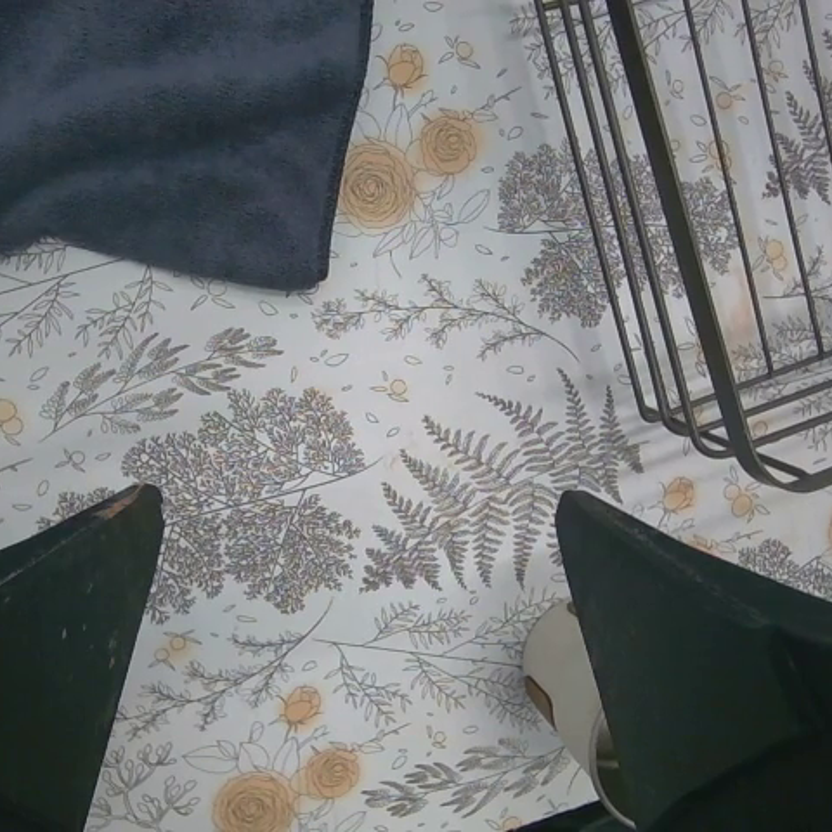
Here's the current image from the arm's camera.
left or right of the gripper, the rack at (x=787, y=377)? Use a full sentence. Relative to my fingers, the rack at (x=787, y=377) is on my right.
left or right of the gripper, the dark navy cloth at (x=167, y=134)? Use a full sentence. Relative to my fingers, the dark navy cloth at (x=167, y=134) is on my left.
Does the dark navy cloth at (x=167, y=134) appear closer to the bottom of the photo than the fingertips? No.
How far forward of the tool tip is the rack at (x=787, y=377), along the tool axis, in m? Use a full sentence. For the fingertips to be even with the rack at (x=787, y=377), the arm must advance 0.168 m.
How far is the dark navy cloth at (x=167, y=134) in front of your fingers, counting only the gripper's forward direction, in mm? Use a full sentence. Depth-wise, along the approach, the dark navy cloth at (x=167, y=134) lies in front of the fingers by 185 mm.
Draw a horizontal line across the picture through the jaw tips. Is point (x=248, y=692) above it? No.
